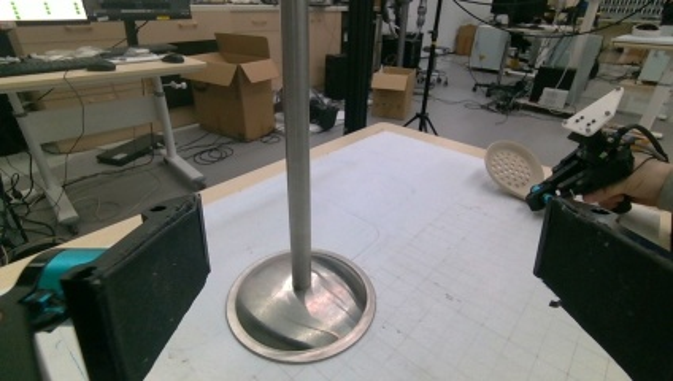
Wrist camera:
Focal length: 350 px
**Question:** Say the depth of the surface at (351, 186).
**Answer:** 0.56 m

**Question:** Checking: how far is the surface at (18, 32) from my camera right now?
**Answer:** 1.69 m

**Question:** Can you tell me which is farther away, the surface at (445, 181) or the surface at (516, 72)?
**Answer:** the surface at (516, 72)

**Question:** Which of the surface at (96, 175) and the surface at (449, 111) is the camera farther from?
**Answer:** the surface at (449, 111)

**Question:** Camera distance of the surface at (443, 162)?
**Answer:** 0.65 m

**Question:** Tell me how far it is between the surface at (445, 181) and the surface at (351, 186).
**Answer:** 0.16 m

